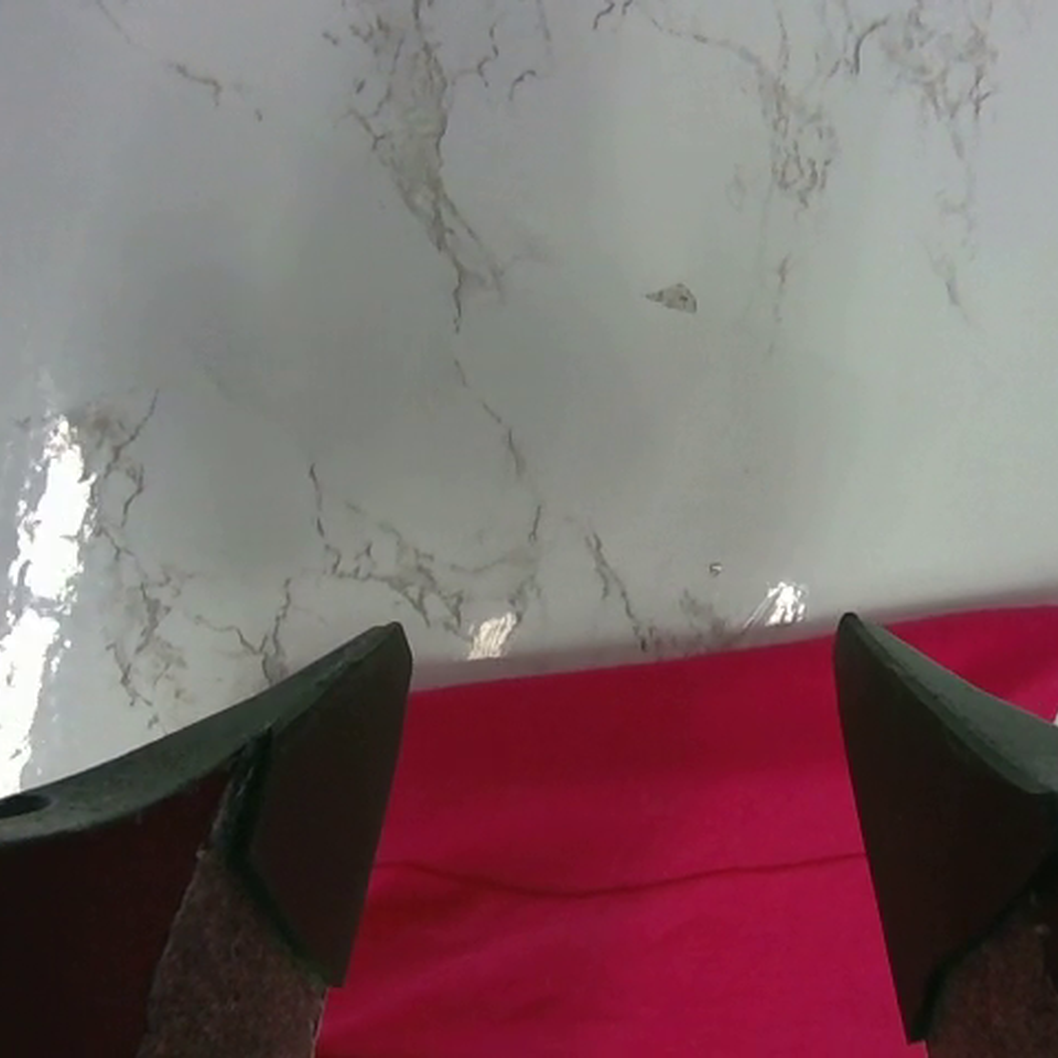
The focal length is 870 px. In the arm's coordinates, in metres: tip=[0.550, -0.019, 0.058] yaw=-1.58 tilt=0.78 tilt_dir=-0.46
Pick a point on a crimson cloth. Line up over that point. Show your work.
Crimson cloth: pixel (622, 869)
Where the gripper would land: (544, 585)
Gap right in the image ≈ 0.017 m
Gap up in the image ≈ -0.071 m
Image right, in the arm's axes = (cos(yaw), sin(yaw)) = (cos(-1.58), sin(-1.58)) = (-0.009, -1.000)
Image up, in the arm's axes = (-sin(yaw), cos(yaw)) = (1.000, -0.009)
Move = gap right × image right + gap up × image up = 0.017 × (-0.009, -1.000) + (-0.071) × (1.000, -0.009) = (-0.071, -0.016) m
Target = tip + move = (0.550, -0.019) + (-0.071, -0.016) = (0.479, -0.035) m
Length of the move = √((-0.071)² + (-0.016)²) = 0.073 m
Lined up already (within 0.02 m)? 0.073 ≥ 0.02, so no
